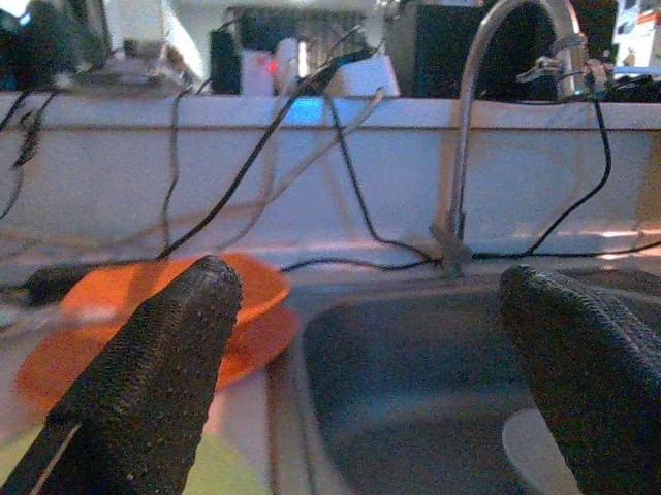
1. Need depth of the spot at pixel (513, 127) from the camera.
about 57 centimeters
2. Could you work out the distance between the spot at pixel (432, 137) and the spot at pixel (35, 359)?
about 49 centimeters
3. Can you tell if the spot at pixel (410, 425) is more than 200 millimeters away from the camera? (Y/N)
Y
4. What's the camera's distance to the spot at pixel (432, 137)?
about 55 centimeters
